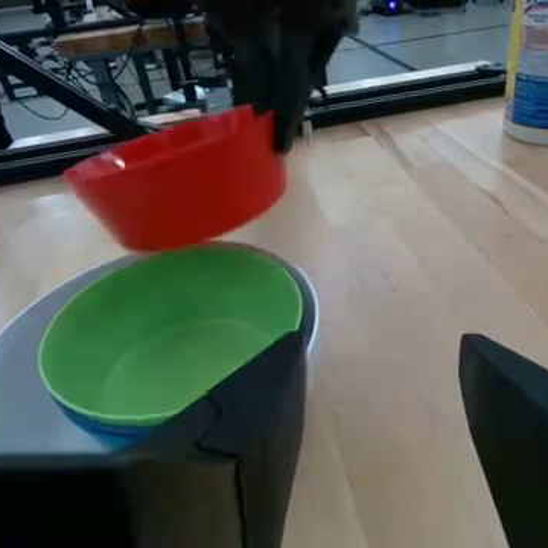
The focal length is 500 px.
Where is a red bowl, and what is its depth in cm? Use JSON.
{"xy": [172, 189], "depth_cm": 22.2}
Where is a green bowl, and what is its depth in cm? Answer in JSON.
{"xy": [172, 320], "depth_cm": 29.8}
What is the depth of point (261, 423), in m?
0.067
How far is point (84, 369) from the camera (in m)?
0.251
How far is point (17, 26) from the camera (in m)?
1.753
